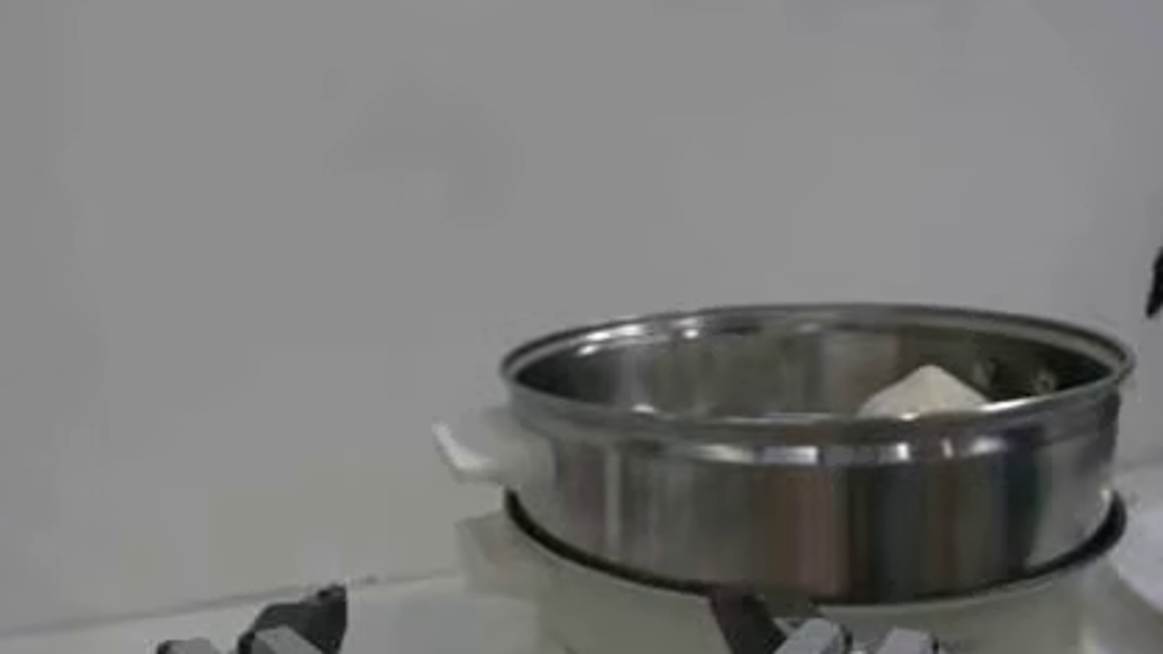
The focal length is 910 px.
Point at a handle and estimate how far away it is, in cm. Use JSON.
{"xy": [497, 455], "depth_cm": 41.2}
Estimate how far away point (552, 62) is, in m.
0.689
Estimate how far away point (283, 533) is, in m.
0.736
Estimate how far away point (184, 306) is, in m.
0.680
